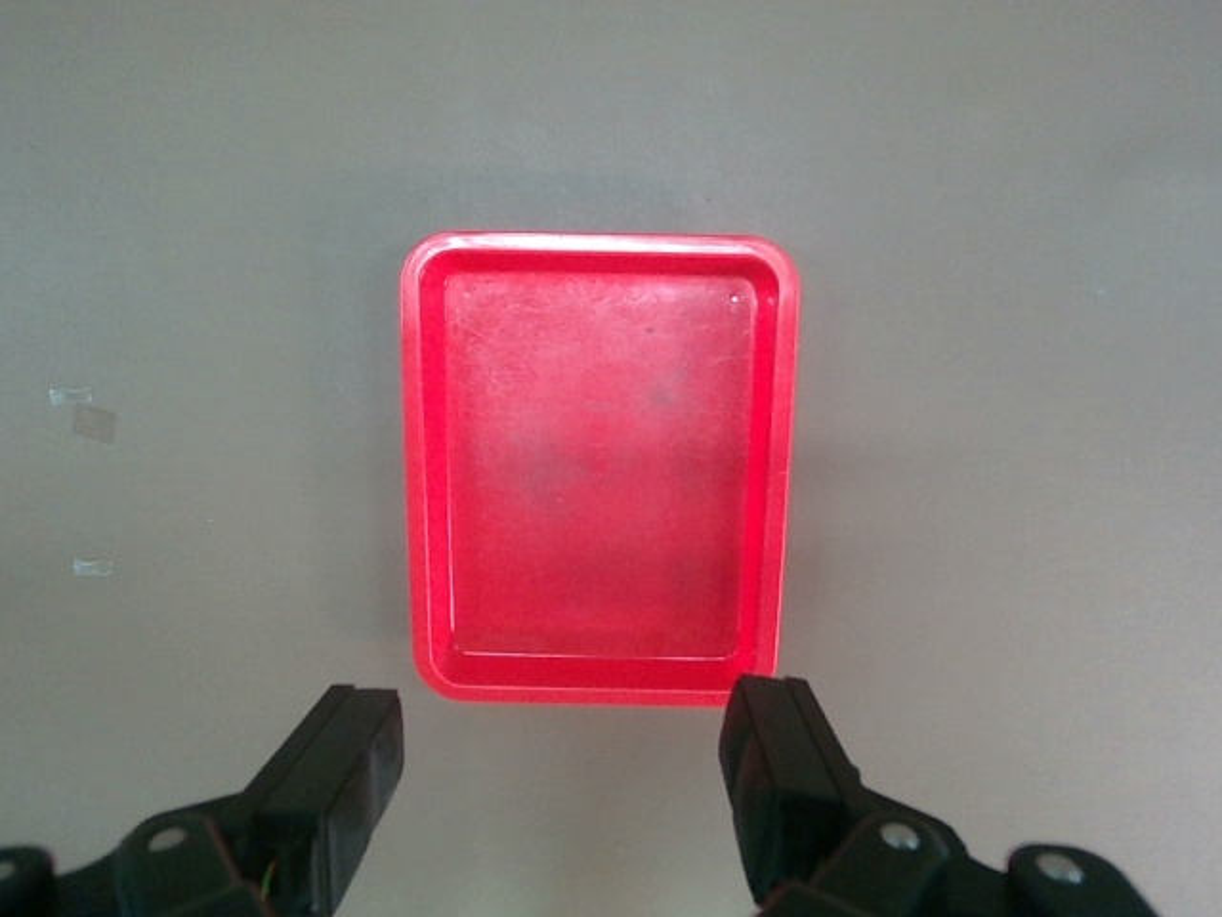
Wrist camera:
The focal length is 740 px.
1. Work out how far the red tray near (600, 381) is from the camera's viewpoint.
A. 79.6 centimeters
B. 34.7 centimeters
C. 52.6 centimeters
C. 52.6 centimeters
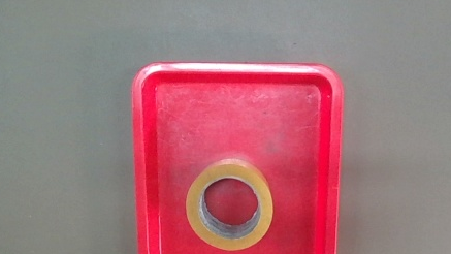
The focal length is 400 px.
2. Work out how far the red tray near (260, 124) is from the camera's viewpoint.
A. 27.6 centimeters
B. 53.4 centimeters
B. 53.4 centimeters
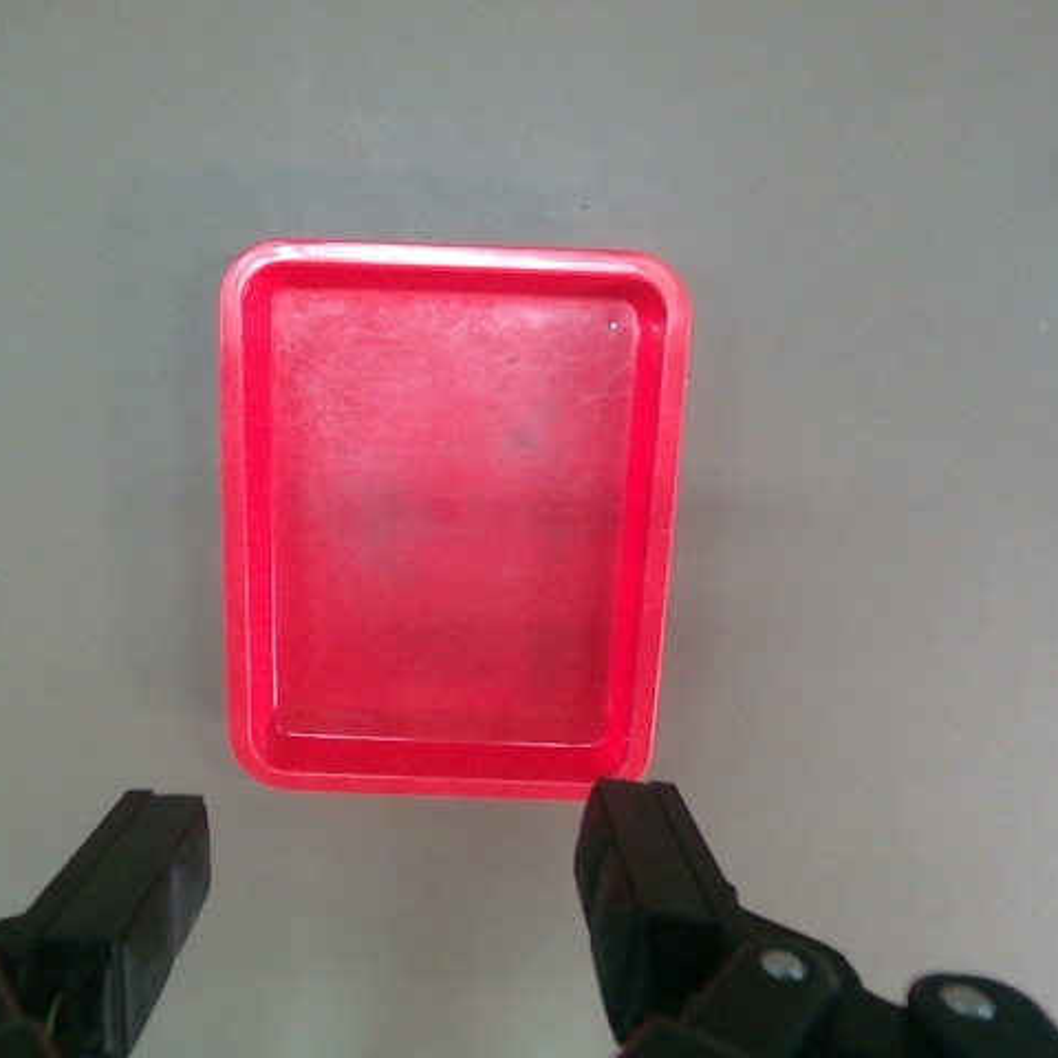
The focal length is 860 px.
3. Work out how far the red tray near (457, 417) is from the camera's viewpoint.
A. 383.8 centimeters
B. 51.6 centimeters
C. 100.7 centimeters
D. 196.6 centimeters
B. 51.6 centimeters
